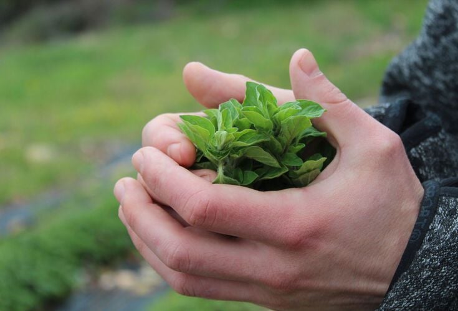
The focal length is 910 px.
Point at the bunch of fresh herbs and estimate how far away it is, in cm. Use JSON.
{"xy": [259, 140], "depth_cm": 49.2}
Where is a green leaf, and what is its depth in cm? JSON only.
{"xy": [261, 155], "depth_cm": 49.8}
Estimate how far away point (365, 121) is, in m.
0.512
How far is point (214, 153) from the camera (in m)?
0.496
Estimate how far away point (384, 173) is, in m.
0.500
